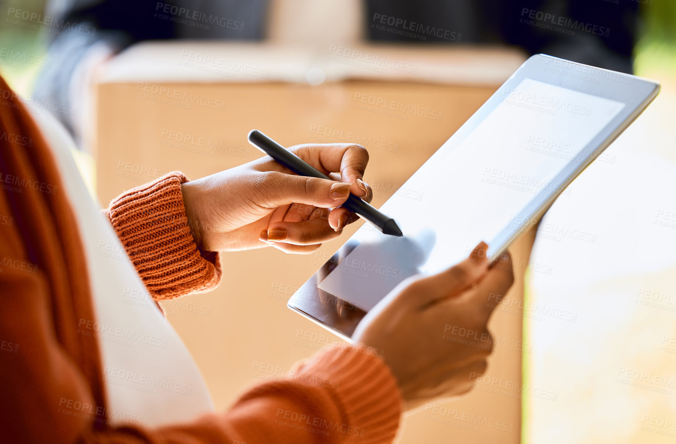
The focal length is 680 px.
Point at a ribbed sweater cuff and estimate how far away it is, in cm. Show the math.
Pixel: (162, 239)
Opposite edges: (135, 187), (192, 292)
Span in the image = √((192 − 135)² + (292 − 187)²) = 119 px
Real span ≈ 8.7 cm
Depth = focal length × real span ÷ span in the image = 680 × 8.7 ÷ 119 = 49.7 cm
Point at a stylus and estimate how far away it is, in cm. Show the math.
Pixel: (313, 172)
Opposite edges: (249, 132), (401, 235)
Span in the image = √((401 − 249)² + (235 − 132)²) = 184 px
Real span ≈ 13.9 cm
Depth = focal length × real span ÷ span in the image = 680 × 13.9 ÷ 184 = 51.4 cm
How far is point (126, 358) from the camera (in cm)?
35.4
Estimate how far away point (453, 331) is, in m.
0.397
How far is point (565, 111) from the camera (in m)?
0.471
